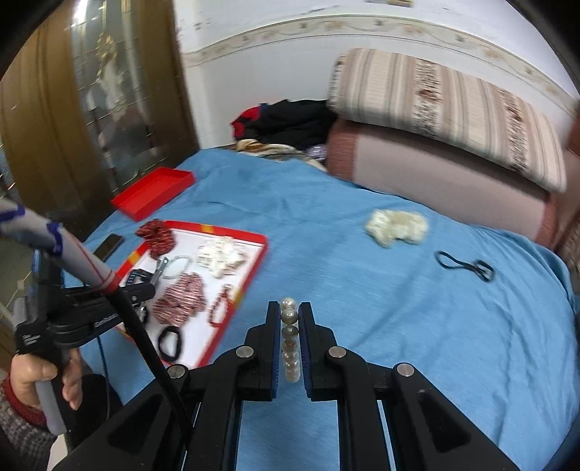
From the viewpoint of this photo, pixel [227, 273] is 13.9 in away.
The camera depth at pixel [221, 121] is 41.6 in.
From the viewpoint of this photo, pixel [300, 68] is 26.3 in away.
Going straight from pixel [394, 266] to pixel [221, 121] covers 45.5 in.
Checking pixel [193, 207] against pixel [394, 266], the one with less depth is pixel [394, 266].
The camera's distance to pixel [358, 150] comes out to 21.6 in.
In camera coordinates, pixel [260, 120] has a depth of 30.1 in.
Measured point to point, pixel [227, 273] and pixel [260, 120] are 26.9 in apart.
